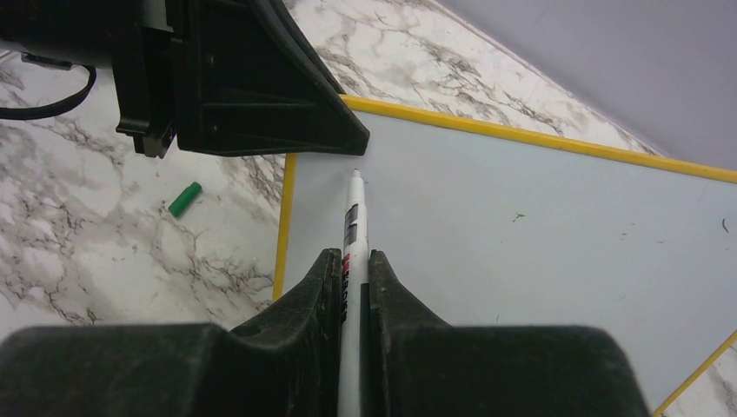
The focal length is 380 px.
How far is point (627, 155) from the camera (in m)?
0.205
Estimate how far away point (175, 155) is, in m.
0.413
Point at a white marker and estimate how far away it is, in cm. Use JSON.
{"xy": [354, 330], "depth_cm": 11.5}
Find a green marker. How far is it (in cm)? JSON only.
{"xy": [193, 190], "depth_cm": 39.5}
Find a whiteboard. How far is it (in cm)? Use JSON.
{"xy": [530, 234], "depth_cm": 22.6}
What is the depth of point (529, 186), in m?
0.213
